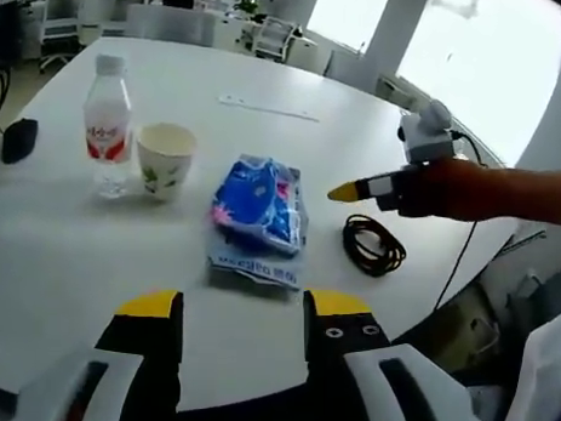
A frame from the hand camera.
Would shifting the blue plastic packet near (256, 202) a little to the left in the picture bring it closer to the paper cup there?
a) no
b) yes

b)

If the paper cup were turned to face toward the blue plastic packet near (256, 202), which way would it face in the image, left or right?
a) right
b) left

a)

